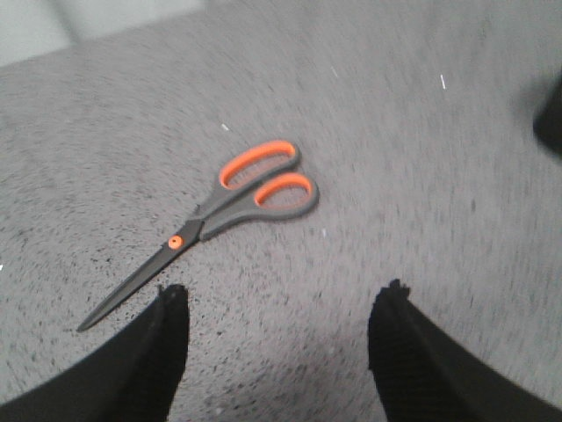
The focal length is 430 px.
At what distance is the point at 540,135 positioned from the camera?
0.337 metres

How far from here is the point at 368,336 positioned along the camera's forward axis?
4.56 inches

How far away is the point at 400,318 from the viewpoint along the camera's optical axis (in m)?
0.094

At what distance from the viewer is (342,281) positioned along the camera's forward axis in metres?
0.281

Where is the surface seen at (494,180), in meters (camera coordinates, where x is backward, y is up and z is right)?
(-0.317, 0.009, 0.155)

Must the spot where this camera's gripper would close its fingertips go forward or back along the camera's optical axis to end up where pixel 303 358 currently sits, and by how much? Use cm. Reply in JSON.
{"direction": "forward", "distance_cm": 13.9}

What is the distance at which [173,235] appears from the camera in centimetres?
31.5

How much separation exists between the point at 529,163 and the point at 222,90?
264 mm

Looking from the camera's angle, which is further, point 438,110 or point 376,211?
point 438,110

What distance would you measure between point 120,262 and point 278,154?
0.473ft

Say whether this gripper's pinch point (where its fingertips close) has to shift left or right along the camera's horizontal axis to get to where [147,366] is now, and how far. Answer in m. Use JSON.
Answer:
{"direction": "left", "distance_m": 0.024}

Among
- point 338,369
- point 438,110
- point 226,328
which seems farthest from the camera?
point 438,110

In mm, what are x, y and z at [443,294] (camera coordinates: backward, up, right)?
(-270, -62, 101)

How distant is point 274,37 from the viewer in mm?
452

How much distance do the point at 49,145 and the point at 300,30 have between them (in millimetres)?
268

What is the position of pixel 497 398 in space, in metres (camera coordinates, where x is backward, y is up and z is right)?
(-0.068, -0.032, 0.033)

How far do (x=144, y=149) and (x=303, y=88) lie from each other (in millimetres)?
152

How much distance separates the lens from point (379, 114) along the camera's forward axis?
0.369 m

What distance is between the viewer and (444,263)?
282 mm

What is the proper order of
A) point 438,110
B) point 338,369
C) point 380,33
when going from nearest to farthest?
point 338,369 < point 438,110 < point 380,33

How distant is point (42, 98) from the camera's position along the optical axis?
0.423 meters

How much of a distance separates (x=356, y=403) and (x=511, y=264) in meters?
0.132

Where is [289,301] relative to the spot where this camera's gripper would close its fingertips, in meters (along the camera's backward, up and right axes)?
(-0.160, -0.036, 0.005)

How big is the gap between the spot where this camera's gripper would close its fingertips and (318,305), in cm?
16.3

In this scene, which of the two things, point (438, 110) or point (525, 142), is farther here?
point (438, 110)

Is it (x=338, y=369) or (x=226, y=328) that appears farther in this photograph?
(x=226, y=328)
